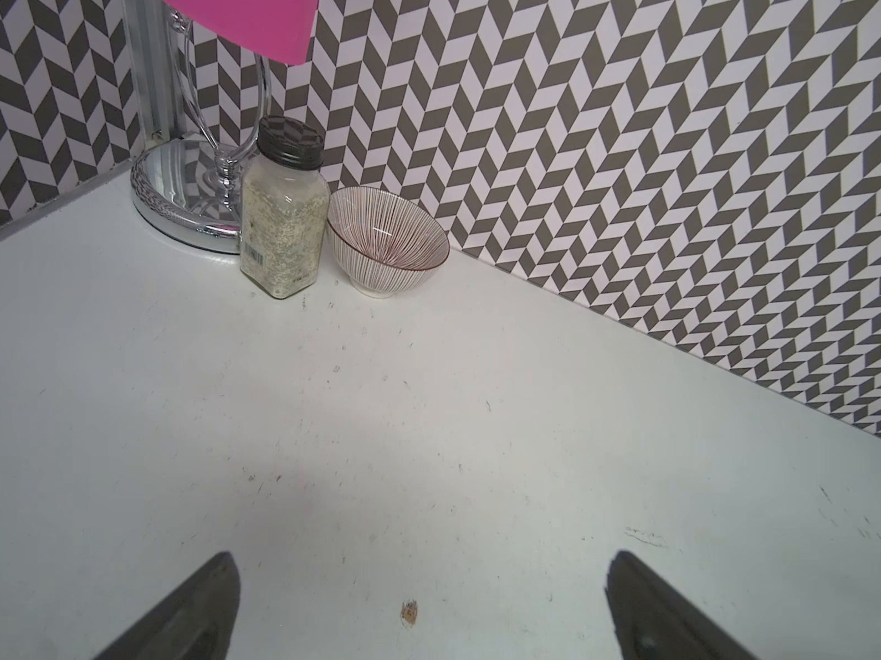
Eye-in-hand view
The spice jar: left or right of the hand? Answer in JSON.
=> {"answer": "left"}
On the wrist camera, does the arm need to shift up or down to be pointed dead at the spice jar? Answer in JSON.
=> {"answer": "up"}
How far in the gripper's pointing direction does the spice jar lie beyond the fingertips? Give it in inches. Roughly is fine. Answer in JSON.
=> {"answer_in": 8}
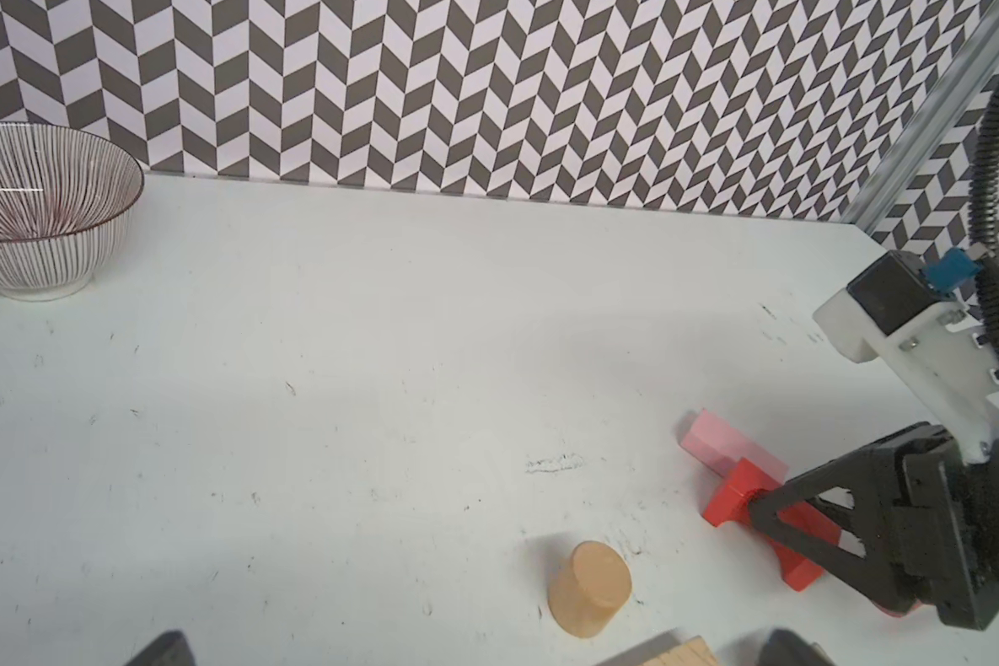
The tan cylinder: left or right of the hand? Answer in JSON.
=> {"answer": "right"}
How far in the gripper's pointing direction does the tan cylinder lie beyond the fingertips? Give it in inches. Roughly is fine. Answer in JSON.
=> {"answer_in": 4}
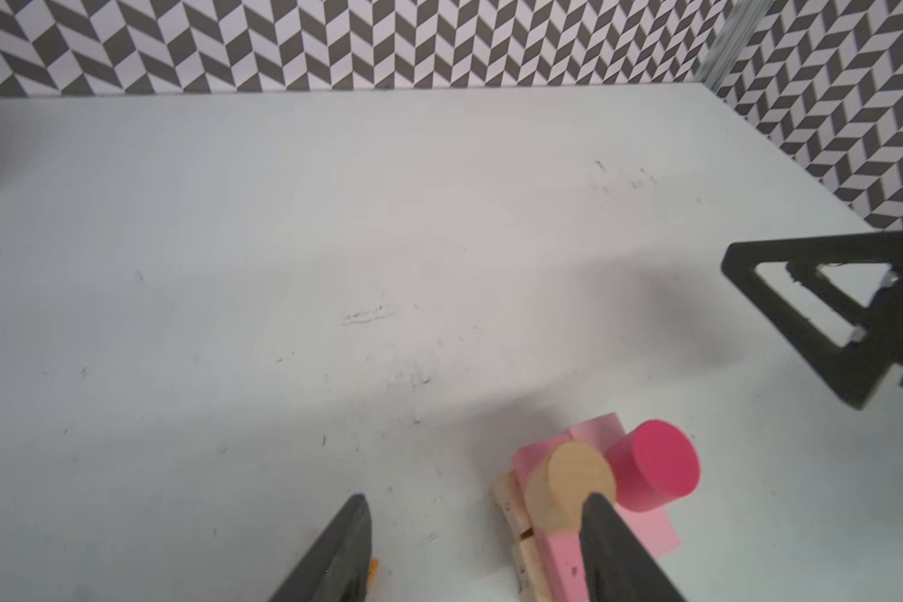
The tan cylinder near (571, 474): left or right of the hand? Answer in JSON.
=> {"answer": "right"}
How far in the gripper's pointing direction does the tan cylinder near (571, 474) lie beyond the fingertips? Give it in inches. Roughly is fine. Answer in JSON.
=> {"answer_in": 2}
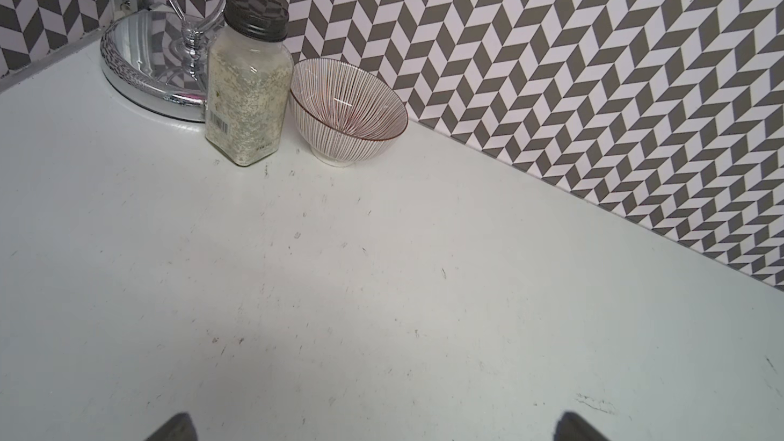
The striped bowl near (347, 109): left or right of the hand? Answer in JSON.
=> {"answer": "left"}
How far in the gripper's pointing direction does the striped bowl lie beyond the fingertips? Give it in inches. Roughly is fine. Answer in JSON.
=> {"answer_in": 13}
